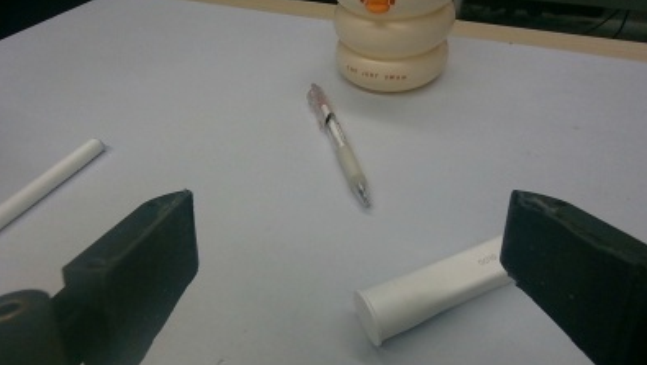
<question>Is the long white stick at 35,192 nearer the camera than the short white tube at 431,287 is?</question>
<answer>No</answer>
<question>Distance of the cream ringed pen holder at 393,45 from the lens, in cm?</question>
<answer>Roughly 27.8 cm</answer>
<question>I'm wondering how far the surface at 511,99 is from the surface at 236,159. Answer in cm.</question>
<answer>Roughly 23.3 cm</answer>
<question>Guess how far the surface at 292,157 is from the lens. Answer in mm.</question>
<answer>Roughly 269 mm</answer>
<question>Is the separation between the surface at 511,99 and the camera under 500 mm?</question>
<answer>Yes</answer>
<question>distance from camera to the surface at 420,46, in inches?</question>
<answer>Roughly 11.0 in</answer>
